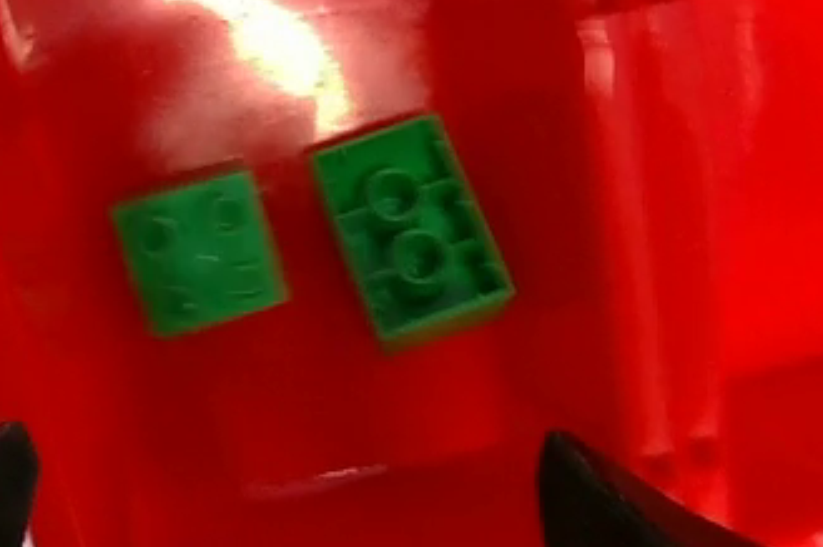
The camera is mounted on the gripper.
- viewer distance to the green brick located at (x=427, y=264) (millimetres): 225
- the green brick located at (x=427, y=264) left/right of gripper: right
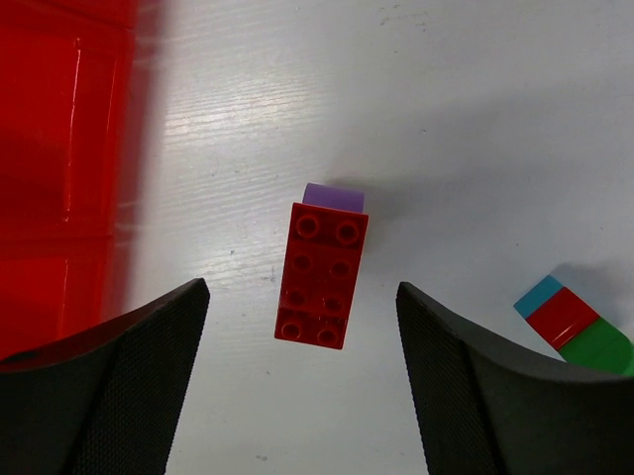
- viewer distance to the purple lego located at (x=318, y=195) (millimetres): 195
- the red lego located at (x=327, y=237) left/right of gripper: right
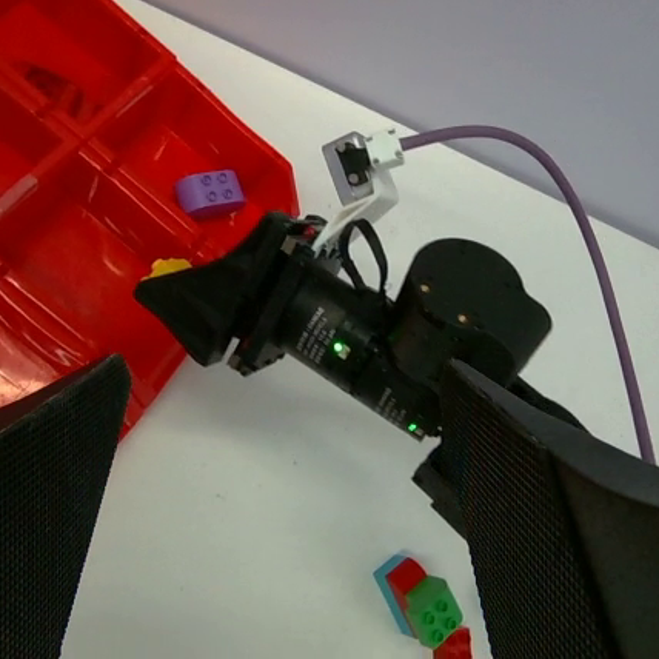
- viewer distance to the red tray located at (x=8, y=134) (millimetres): 486
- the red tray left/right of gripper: left
